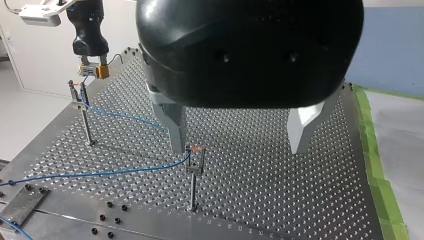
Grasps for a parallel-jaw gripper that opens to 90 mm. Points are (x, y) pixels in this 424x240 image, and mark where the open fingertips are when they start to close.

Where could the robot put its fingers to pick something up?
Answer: [[180, 168], [209, 150]]

